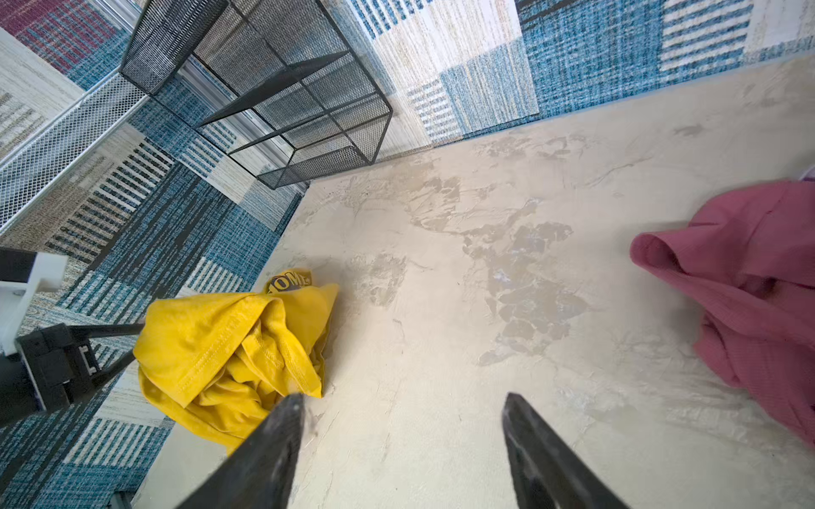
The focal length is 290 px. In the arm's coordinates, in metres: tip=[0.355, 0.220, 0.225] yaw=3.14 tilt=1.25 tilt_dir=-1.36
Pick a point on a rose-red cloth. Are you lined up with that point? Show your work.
Rose-red cloth: at (740, 260)
Spot straight below the gripper: (540, 473)
Gap right in the image ≈ 0.179 m
Gap up in the image ≈ 0.104 m
Image right, in the arm's axes = (cos(yaw), sin(yaw)) = (cos(3.14), sin(3.14)) = (-1.000, 0.002)
Image up, in the arm's axes = (-sin(yaw), cos(yaw)) = (-0.002, -1.000)
Move = gap right × image right + gap up × image up = 0.179 × (-1.000, 0.002) + 0.104 × (-0.002, -1.000) = (-0.179, -0.104) m
Goal = tip + move = (0.355, 0.220) + (-0.179, -0.104) = (0.176, 0.116) m
Length of the move = √((-0.179)² + (-0.104)²) = 0.207 m
Lined up (within 0.02 m)? 0.207 ≥ 0.02, so no
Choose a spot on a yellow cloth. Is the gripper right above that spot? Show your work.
Yellow cloth: at (227, 350)
Spot straight below the gripper: (540, 473)
Gap right in the image ≈ -0.263 m
Gap up in the image ≈ 0.106 m
Image right, in the arm's axes = (cos(yaw), sin(yaw)) = (cos(3.14), sin(3.14)) = (-1.000, 0.002)
Image up, in the arm's axes = (-sin(yaw), cos(yaw)) = (-0.002, -1.000)
Move = gap right × image right + gap up × image up = -0.263 × (-1.000, 0.002) + 0.106 × (-0.002, -1.000) = (0.263, -0.107) m
Goal = tip + move = (0.355, 0.220) + (0.263, -0.107) = (0.618, 0.113) m
Length of the move = √(0.263² + (-0.107)²) = 0.284 m
Lined up (within 0.02 m)? 0.284 ≥ 0.02, so no
